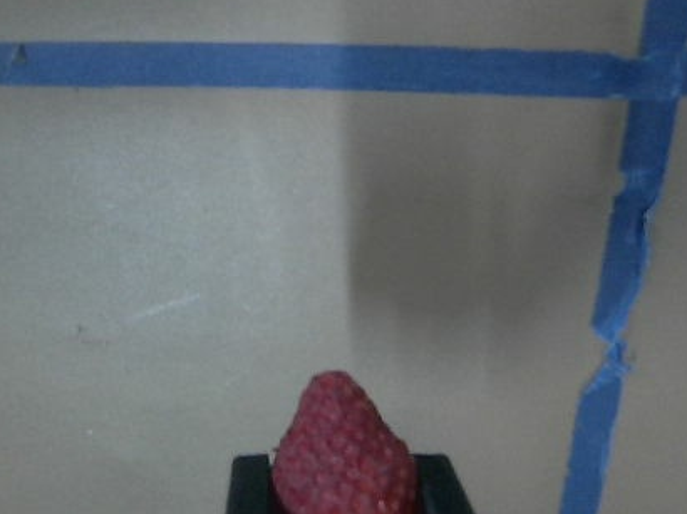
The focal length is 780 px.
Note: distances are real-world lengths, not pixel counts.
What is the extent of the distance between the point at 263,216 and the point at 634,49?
0.283 feet

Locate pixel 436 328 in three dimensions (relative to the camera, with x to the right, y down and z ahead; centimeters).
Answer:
(2.2, 1.7, 19.0)

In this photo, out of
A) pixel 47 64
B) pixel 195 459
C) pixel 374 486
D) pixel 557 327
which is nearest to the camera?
pixel 374 486

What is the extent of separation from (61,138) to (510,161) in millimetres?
101

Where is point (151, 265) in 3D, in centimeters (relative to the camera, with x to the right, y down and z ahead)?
(-4.7, 0.2, 18.6)

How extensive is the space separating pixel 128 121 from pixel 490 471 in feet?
0.41

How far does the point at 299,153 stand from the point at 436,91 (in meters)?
0.03

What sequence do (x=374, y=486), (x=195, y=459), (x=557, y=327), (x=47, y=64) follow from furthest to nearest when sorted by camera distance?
(x=195, y=459), (x=557, y=327), (x=47, y=64), (x=374, y=486)

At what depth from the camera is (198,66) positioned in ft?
0.54

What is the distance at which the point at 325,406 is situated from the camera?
14.9 cm

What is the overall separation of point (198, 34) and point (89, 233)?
0.06 metres

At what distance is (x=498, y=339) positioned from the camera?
7.48 inches

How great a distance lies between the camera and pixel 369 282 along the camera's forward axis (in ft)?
0.61

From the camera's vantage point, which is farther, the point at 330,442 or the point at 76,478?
the point at 76,478

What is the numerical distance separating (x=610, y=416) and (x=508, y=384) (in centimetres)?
2.6

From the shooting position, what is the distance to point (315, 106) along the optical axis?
6.64 inches

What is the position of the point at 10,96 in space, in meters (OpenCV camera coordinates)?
(-0.076, -0.037, 0.171)

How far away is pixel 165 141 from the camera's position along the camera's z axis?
17.3 cm

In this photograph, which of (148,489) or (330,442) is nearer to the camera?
(330,442)

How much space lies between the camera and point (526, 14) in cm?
15.9

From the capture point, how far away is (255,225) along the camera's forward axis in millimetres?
181

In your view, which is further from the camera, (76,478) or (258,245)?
(76,478)

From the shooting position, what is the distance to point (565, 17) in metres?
0.16
